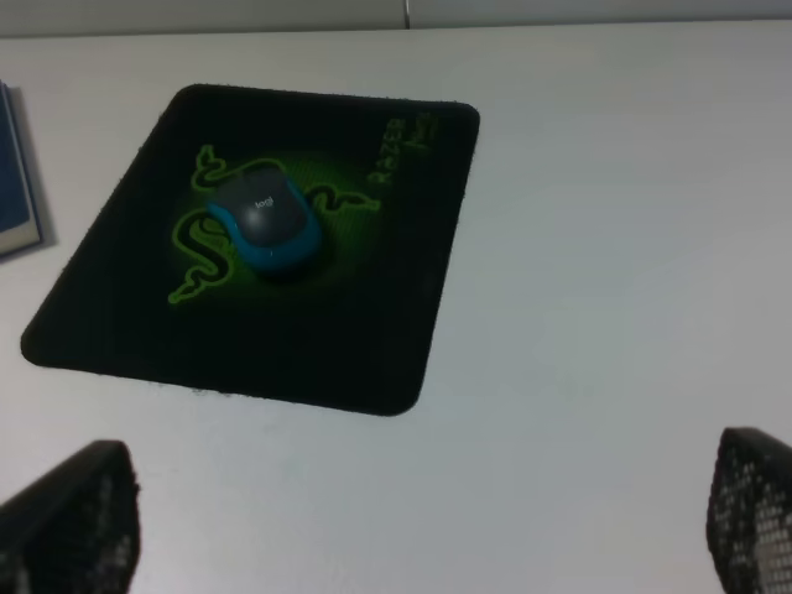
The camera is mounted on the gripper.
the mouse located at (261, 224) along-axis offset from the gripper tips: 34.8 centimetres
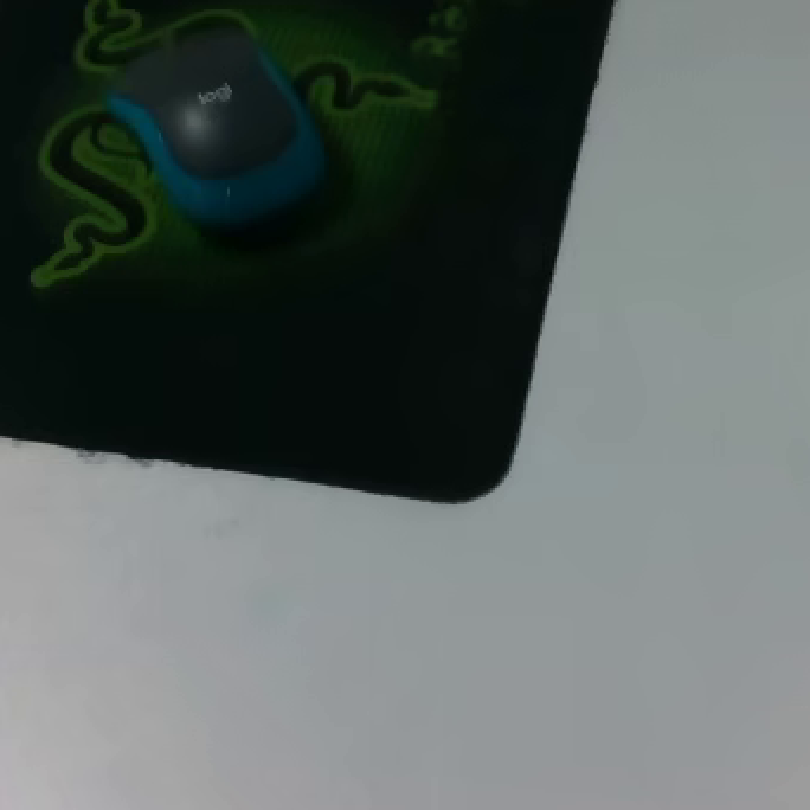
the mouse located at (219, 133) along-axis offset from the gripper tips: 34.9 centimetres
